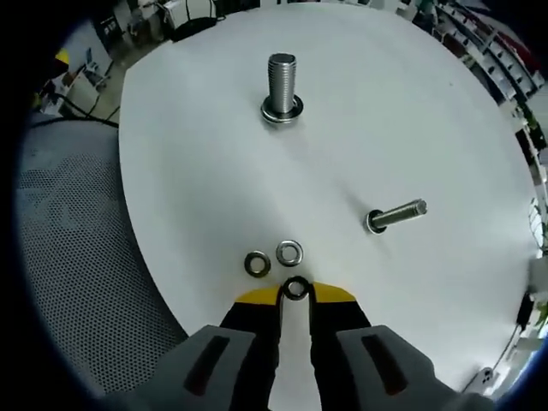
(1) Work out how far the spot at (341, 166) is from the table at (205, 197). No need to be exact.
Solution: 5 in
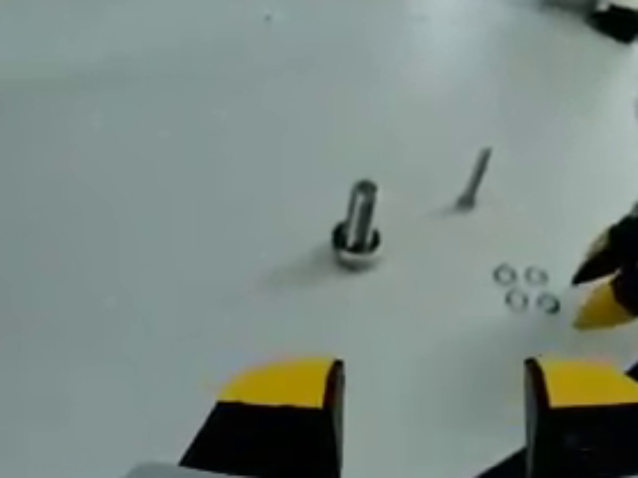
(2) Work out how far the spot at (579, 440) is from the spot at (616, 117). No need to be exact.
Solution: 25 in
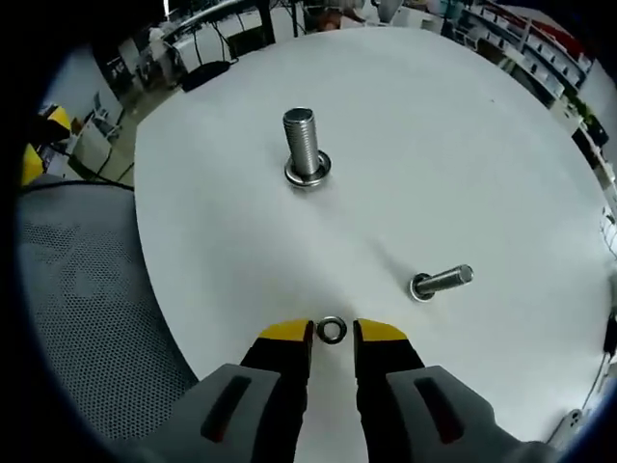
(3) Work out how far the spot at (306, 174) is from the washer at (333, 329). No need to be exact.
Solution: 4 in
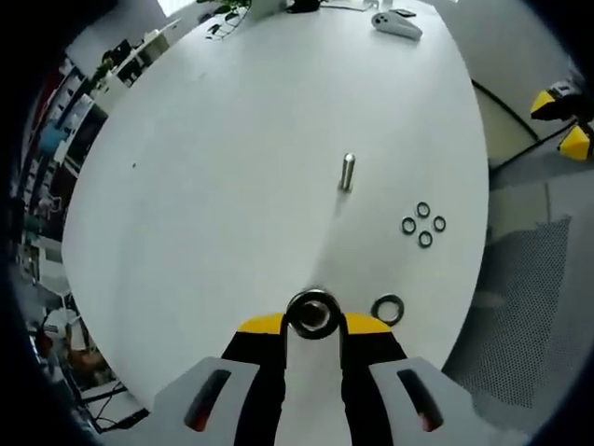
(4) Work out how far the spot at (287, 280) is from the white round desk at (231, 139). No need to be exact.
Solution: 8 in
